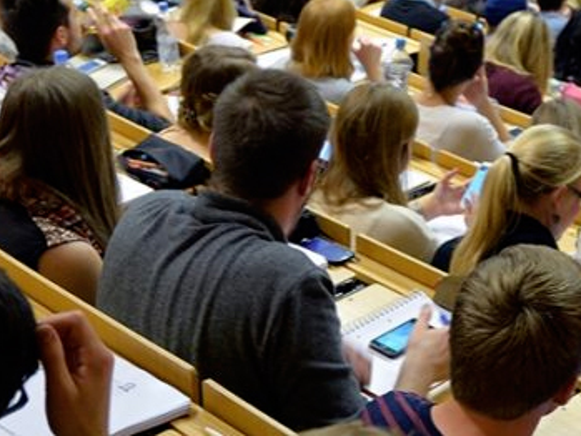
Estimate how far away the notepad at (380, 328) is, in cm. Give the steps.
Edge pixels: (362, 351), (449, 311)
Actual span across the line of sight: about 22.3 cm
Span in pixels = sqrt((449 - 362)^2 + (351 - 311)^2) = 96 px
Focal length: about 1260 px
Depth = focal length * actual span / span in pixels = 1260 * 22.3 / 96 = 292.7 cm
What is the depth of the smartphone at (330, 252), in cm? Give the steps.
Edge pixels: (309, 237), (346, 262)
Actual span across the line of sight: about 12.0 cm
Span in pixels = sqrt((346 - 309)^2 + (262 - 237)^2) = 45 px
Depth = focal length * actual span / span in pixels = 1260 * 12.0 / 45 = 336.0 cm
